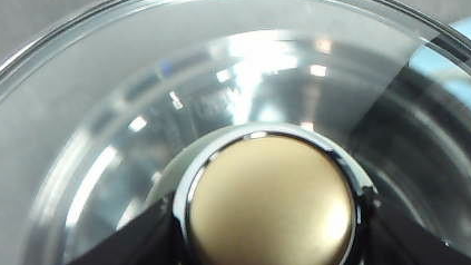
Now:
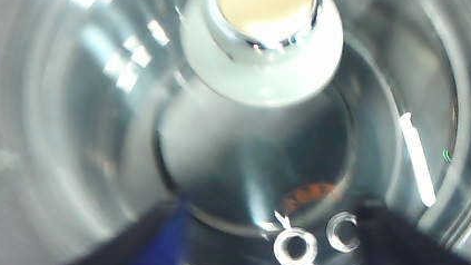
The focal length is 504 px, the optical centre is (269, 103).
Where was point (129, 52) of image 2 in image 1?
hidden
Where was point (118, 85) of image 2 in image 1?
hidden
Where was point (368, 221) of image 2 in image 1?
on the gripper
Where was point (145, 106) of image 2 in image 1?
hidden
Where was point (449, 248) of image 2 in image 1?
on the gripper
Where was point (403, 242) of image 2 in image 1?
on the gripper
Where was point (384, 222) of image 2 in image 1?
on the gripper
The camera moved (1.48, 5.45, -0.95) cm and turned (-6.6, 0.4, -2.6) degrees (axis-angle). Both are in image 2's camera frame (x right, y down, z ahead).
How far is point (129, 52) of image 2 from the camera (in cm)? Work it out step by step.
Match in image 1: hidden, so can't triangulate
Depth ~ 30.4 cm
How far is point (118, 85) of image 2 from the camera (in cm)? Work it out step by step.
Match in image 1: hidden, so can't triangulate
Depth ~ 29.9 cm
